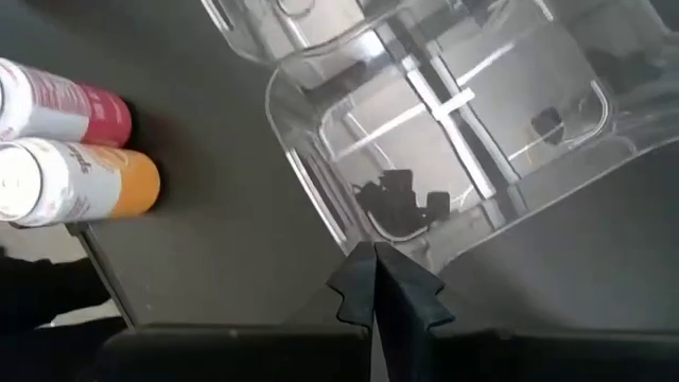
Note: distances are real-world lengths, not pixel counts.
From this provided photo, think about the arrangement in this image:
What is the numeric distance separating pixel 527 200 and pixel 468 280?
3.54 inches

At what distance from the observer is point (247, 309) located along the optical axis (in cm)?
35.1

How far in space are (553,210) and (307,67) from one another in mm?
244

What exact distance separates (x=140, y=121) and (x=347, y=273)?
1.197ft

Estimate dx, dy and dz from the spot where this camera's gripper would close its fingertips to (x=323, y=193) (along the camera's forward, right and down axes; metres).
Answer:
(0.135, -0.024, -0.018)

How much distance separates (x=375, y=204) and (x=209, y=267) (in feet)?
0.603

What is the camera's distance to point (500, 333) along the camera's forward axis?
37 millimetres

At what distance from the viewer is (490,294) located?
1.026ft

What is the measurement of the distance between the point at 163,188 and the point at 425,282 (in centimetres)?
35.1

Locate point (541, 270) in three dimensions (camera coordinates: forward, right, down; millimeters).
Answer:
(304, 178, 69)

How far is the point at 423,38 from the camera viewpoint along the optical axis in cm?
31.4

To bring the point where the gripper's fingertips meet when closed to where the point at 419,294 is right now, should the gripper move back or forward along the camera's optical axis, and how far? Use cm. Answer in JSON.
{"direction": "back", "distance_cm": 3.9}

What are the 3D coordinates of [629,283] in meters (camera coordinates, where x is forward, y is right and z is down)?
(0.292, 0.247, 0.078)

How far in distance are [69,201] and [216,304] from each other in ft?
0.548

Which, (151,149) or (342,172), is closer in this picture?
(342,172)

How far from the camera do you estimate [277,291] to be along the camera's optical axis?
34.5 centimetres

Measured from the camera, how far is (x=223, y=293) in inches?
13.94

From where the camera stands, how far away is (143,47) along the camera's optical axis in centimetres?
35.8

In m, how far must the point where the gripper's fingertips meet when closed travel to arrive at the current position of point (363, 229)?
0.215

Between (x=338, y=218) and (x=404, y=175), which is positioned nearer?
(x=338, y=218)

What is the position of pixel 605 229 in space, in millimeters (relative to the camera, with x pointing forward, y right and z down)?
(294, 228, 32)

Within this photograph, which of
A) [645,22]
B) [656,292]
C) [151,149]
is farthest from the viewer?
[151,149]

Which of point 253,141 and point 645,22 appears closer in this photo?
point 645,22

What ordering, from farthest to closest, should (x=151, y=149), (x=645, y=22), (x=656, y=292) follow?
1. (x=151, y=149)
2. (x=656, y=292)
3. (x=645, y=22)

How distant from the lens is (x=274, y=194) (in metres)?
0.342

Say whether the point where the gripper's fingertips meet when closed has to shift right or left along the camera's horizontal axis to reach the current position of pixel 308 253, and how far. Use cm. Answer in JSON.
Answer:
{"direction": "left", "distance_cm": 4.3}

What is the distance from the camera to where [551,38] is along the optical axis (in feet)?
0.977
